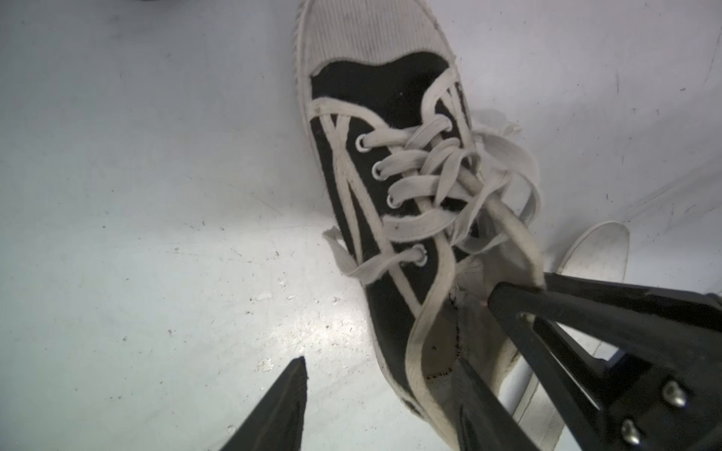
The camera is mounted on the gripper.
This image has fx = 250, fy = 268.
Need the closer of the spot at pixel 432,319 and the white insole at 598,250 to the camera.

the spot at pixel 432,319

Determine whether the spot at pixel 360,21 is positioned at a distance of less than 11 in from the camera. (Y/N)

Y

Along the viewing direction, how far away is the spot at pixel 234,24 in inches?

5.5 in

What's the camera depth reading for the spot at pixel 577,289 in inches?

4.7 in

